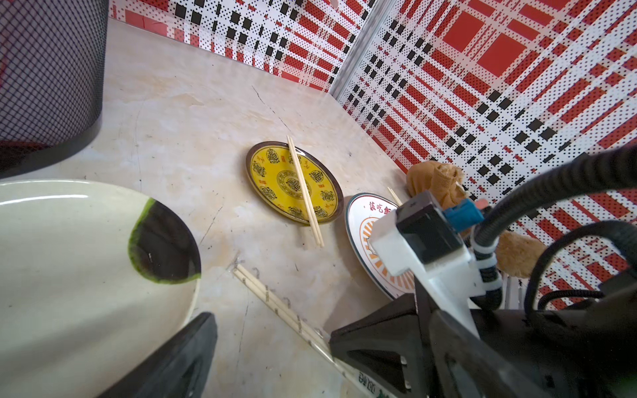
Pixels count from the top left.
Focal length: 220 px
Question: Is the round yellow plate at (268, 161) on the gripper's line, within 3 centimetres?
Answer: no

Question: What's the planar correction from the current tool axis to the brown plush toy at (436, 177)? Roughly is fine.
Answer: right: 23 centimetres, then down: 8 centimetres

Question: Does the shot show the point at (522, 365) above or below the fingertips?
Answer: below

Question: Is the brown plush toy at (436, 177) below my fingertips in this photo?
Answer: no

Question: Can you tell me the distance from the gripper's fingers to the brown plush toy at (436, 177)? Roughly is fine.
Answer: 43 centimetres

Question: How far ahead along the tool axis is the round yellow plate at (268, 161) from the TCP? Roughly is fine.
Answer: 25 centimetres

